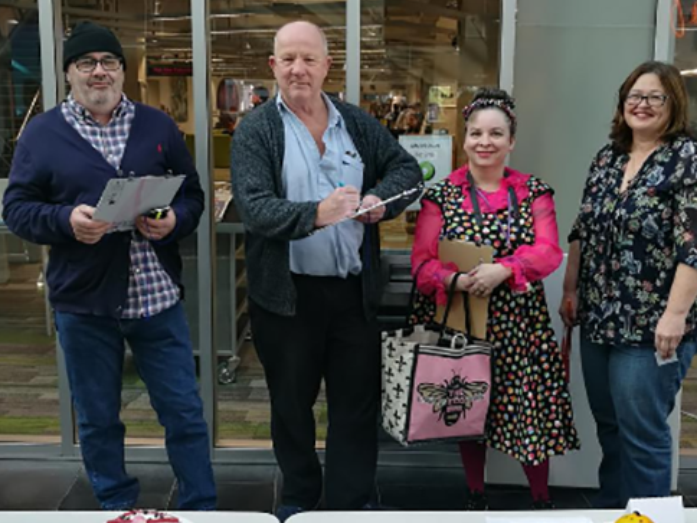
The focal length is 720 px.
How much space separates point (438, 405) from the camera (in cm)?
241

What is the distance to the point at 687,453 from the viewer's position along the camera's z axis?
3.39 m

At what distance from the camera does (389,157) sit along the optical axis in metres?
2.49

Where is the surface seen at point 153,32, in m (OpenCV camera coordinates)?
(-1.09, -1.28, 4.09)

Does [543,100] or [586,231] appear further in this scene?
[543,100]

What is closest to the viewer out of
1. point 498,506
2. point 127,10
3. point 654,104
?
point 654,104

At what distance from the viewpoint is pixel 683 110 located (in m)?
2.20

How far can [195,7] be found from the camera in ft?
10.2

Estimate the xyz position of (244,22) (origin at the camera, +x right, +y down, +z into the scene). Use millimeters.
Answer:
(-607, -1395, 4242)

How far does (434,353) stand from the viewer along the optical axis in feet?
7.85

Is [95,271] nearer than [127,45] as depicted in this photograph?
Yes

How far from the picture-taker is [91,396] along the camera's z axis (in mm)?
2525

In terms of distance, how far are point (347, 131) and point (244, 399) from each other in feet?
6.53

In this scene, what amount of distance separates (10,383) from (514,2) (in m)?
3.30

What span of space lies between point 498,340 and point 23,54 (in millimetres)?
2822

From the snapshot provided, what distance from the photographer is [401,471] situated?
3298mm

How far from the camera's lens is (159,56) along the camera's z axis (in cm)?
390

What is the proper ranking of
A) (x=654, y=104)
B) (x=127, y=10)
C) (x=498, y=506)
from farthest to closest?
(x=127, y=10), (x=498, y=506), (x=654, y=104)

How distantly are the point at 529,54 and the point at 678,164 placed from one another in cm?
110

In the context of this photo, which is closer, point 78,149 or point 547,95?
point 78,149

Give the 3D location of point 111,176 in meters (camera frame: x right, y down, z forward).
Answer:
(-0.75, -0.27, 2.35)

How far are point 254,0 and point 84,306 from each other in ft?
8.49

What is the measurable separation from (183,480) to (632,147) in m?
1.94
